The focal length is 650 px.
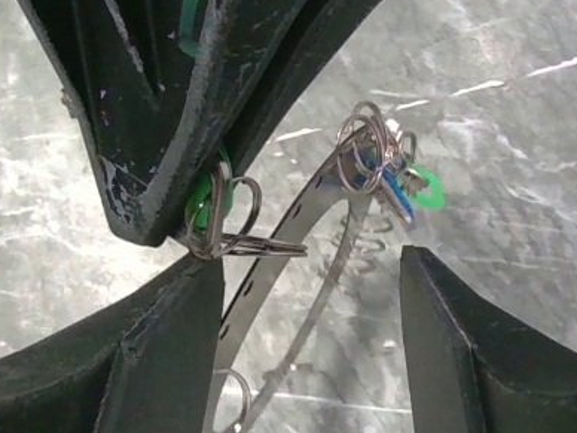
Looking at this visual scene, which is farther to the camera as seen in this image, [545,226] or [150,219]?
[545,226]

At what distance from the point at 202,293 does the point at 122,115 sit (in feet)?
0.120

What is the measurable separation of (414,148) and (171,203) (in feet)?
0.731

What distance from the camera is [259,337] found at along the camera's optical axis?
12.30 inches

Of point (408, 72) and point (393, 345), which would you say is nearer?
point (393, 345)

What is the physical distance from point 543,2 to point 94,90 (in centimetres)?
29.5

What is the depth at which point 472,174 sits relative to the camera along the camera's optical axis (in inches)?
12.50

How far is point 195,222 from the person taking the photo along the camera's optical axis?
12.7 cm

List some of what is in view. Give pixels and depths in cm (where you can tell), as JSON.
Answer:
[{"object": "green key", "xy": [207, 200], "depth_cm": 12.3}, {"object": "keyring", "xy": [255, 247]}]

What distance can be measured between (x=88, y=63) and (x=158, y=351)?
5.6 cm

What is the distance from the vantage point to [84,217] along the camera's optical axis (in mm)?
344

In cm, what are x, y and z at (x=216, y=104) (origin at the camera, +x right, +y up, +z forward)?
(-1.1, 1.7, 9.9)

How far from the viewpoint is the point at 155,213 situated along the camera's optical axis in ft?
0.400

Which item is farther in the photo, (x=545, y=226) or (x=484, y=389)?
(x=545, y=226)

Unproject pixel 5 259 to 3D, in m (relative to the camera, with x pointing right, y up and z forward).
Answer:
(-0.145, -0.022, 0.345)

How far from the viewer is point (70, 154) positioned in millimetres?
357

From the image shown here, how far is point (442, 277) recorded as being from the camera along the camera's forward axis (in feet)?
0.379

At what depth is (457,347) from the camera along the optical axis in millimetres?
84
